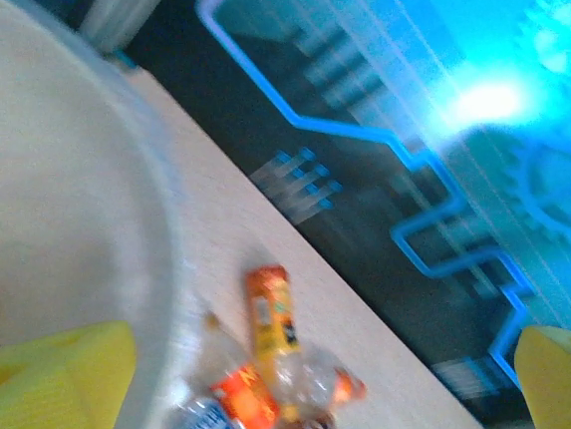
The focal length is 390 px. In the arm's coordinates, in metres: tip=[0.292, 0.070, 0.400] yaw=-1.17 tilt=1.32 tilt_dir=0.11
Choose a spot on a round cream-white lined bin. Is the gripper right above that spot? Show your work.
Round cream-white lined bin: at (90, 252)
Spot straight below the gripper: (125, 406)
Error right in the picture ≈ -0.023 m
Error up in the picture ≈ 0.082 m
Picture right, in the arm's axes = (cos(yaw), sin(yaw)) = (cos(-1.17), sin(-1.17)) = (0.390, -0.921)
Picture up, in the arm's axes = (-sin(yaw), cos(yaw)) = (0.921, 0.390)
Move = error right × picture right + error up × picture up = -0.023 × (0.390, -0.921) + 0.082 × (0.921, 0.390) = (0.067, 0.053) m
Target = tip + move = (0.292, 0.070) + (0.067, 0.053) = (0.359, 0.123) m
Distance to move = √(0.067² + 0.053²) = 0.085 m
Lined up (within 0.02 m)? 0.085 ≥ 0.02, so no
